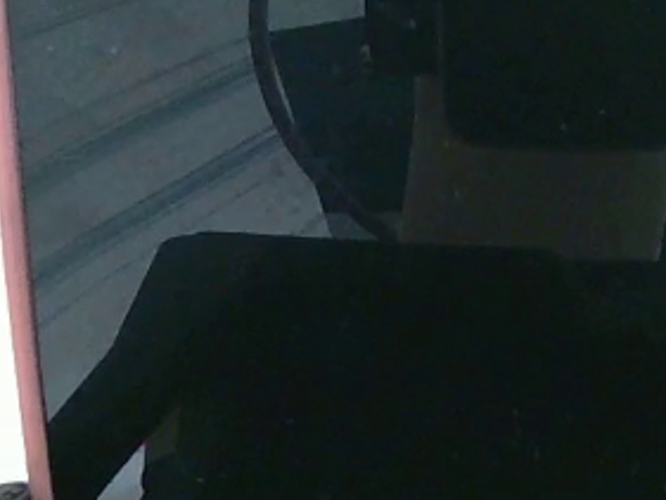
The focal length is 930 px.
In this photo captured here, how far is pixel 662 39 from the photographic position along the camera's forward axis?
72 mm

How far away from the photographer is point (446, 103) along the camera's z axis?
76 mm

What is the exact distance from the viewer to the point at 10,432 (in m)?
0.25

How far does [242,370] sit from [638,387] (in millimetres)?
35

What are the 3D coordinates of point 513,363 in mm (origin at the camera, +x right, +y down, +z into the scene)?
(16, 10, 80)

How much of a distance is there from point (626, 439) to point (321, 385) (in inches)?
1.07

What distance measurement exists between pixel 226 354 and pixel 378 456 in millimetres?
16

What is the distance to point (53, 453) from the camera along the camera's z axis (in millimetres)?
90

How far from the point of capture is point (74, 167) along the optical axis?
0.08 metres

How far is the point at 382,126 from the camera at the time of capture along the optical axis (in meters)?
0.08

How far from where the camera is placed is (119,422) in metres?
0.09

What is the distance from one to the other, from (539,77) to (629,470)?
0.115 ft

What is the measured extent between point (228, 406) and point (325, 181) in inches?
0.90

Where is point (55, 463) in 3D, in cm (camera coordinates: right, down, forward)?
(-2.6, 2.0, 9.0)

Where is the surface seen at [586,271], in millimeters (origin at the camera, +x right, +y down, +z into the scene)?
(21, 2, 77)

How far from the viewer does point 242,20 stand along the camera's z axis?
0.08m

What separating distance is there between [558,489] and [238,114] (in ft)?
0.14

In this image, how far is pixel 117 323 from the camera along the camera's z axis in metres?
0.09
